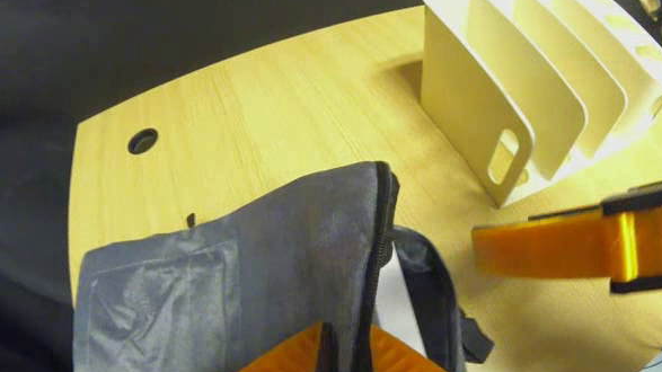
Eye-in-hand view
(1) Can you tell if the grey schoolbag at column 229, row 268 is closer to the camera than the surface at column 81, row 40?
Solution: yep
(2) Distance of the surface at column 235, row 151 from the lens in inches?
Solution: 19.5 inches
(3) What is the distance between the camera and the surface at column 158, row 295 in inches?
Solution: 13.3 inches
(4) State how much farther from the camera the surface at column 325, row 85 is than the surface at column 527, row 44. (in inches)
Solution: 9.3 inches
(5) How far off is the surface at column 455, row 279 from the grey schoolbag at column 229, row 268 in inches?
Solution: 9.4 inches
